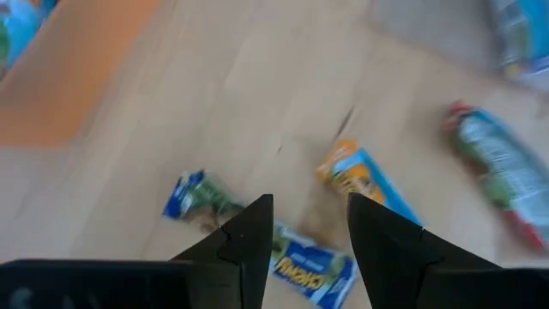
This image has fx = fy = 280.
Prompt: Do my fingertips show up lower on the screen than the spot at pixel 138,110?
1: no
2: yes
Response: 2

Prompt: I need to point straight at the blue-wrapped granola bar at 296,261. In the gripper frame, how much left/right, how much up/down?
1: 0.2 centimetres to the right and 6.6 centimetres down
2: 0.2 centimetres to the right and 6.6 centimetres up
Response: 1

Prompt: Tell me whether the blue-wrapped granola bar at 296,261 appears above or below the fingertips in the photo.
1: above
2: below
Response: 2

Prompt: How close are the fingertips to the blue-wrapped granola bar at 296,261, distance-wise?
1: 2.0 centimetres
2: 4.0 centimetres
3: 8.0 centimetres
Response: 3

